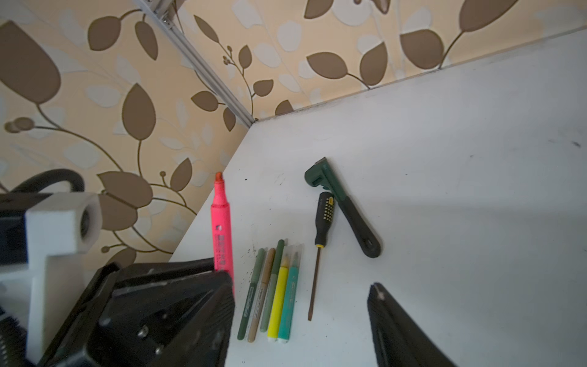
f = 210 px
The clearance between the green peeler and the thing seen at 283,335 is 96 millimeters.
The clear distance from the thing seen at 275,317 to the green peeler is 114 millimeters.
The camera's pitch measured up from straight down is 51°.
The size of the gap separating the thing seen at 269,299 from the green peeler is 109 millimeters.
